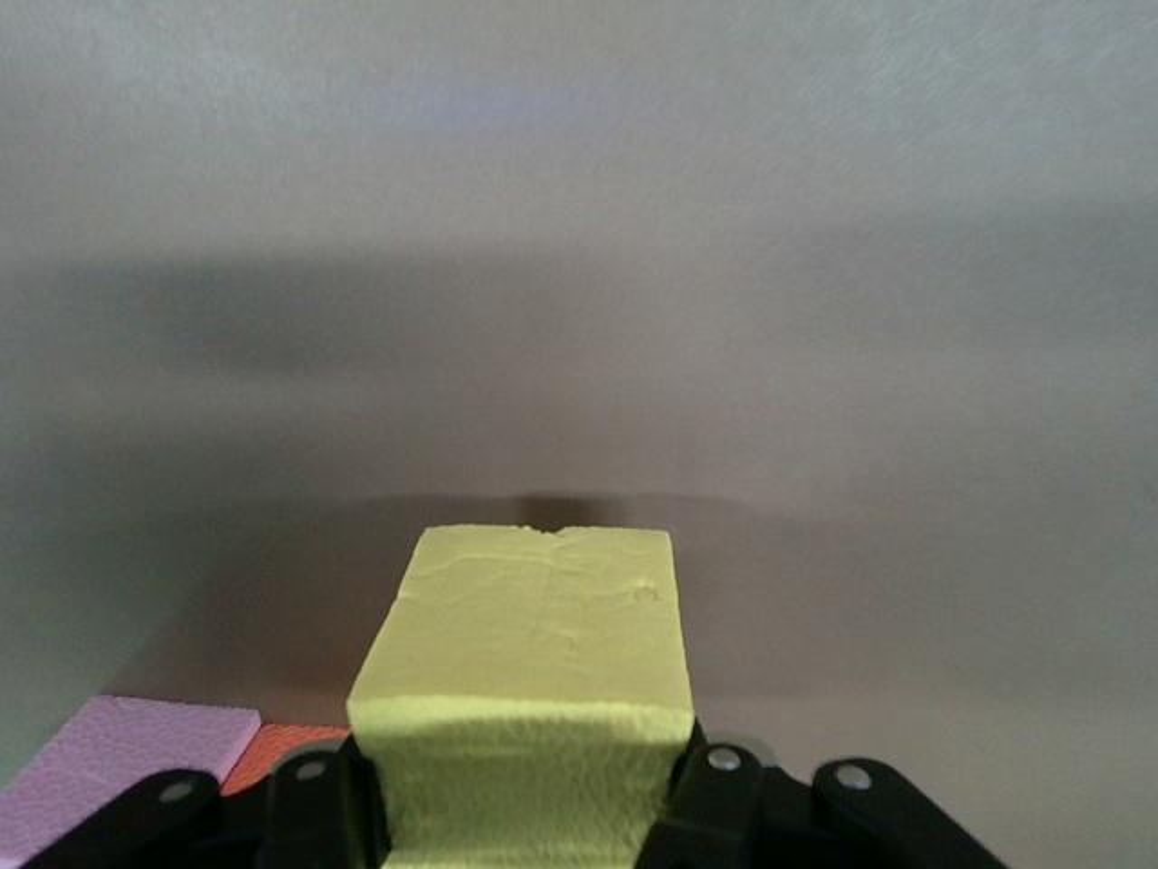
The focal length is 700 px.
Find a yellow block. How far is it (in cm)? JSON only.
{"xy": [520, 705], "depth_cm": 11.3}
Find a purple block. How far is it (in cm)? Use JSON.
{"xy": [118, 741], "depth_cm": 22.4}
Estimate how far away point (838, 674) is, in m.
0.220
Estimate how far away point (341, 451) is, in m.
0.205
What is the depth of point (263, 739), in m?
0.239
